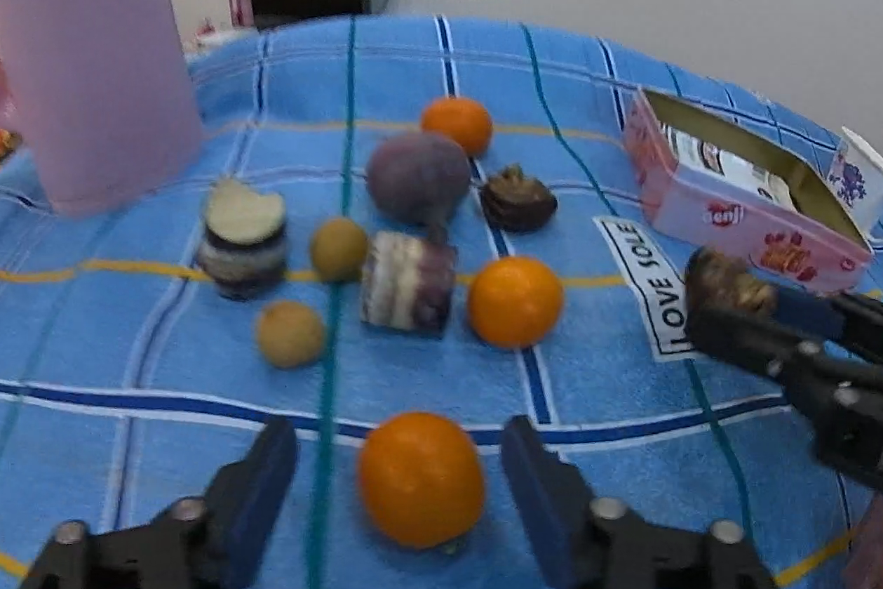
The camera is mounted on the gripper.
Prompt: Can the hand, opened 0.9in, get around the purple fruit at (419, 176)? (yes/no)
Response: No.

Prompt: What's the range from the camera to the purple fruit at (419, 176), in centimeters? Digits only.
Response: 18.7

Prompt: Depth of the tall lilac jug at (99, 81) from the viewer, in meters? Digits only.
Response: 0.182

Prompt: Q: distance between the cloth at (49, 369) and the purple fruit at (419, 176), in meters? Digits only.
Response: 0.199

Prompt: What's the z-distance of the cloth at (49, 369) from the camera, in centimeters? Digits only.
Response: 15.3

